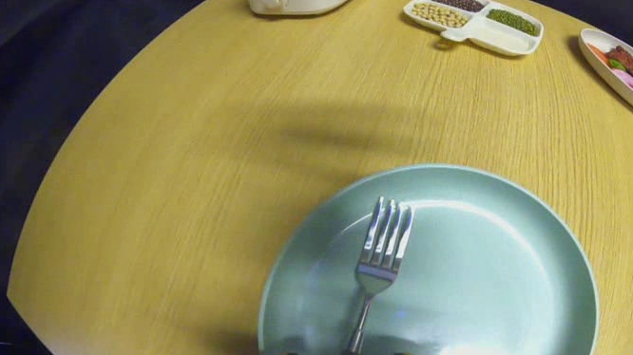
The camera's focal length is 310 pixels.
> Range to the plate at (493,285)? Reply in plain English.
The plate at (493,285) has a depth from the camera of 0.156 meters.
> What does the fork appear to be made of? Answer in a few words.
Shiny silver metal
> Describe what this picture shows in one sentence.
A fork rests on a pale green plate on a wooden-looking table, with a divided white dish and another dish of food towards the back.
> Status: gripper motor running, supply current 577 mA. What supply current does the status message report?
The reported supply current is 577 mA.
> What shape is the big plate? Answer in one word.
Round
